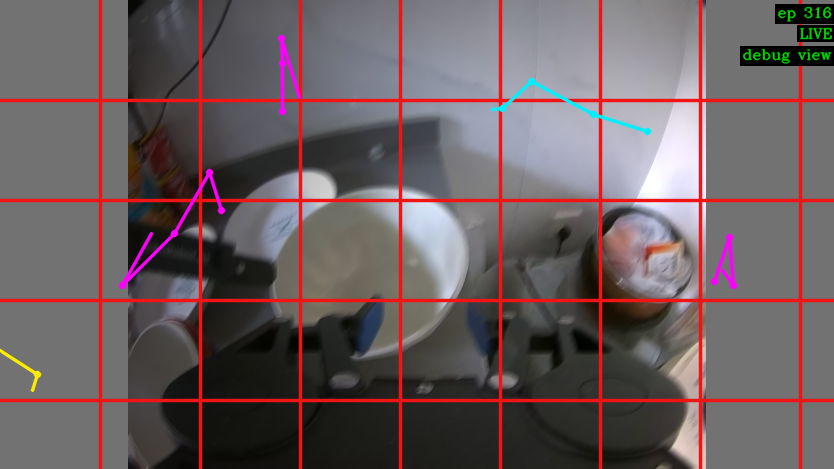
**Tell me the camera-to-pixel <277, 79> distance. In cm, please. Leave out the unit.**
32.2

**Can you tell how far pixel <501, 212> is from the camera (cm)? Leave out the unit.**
59.1

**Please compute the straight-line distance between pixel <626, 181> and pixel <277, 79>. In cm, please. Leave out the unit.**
78.4

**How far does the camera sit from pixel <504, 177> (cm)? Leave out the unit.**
51.5

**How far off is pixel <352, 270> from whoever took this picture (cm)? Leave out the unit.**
25.6

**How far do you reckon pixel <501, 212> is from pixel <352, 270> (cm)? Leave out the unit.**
42.5

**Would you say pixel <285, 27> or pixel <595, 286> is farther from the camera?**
pixel <595, 286>

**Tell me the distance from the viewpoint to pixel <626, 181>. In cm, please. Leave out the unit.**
53.7

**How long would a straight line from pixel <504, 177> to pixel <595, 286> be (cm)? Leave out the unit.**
28.4

